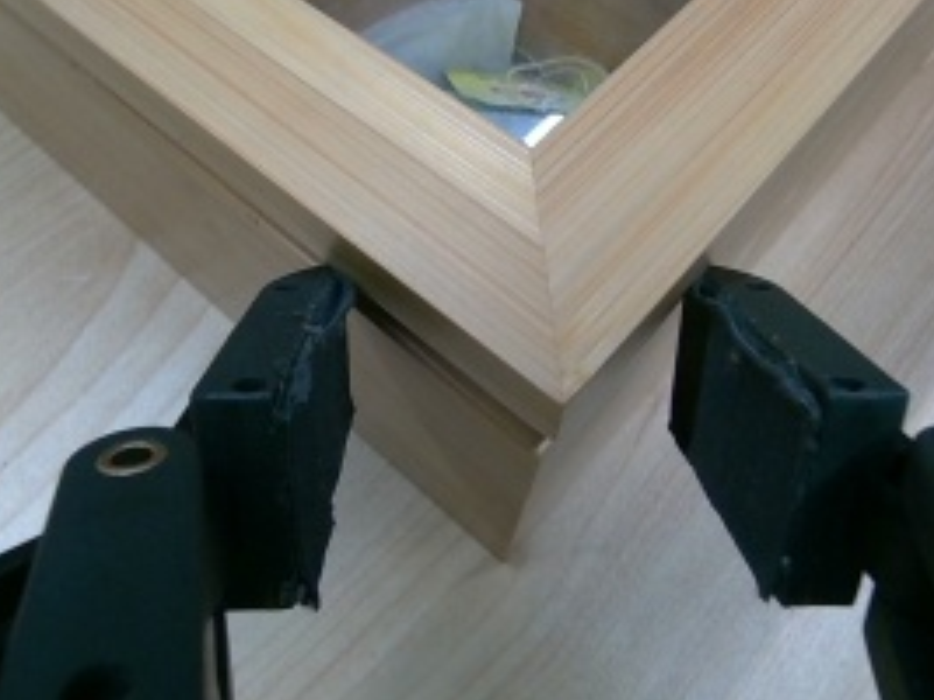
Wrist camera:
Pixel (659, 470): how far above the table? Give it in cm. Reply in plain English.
Its height is 0.0 cm.

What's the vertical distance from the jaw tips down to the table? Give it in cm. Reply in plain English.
The tips are 6.1 cm up.

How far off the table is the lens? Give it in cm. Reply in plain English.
The camera is at 16.3 cm.

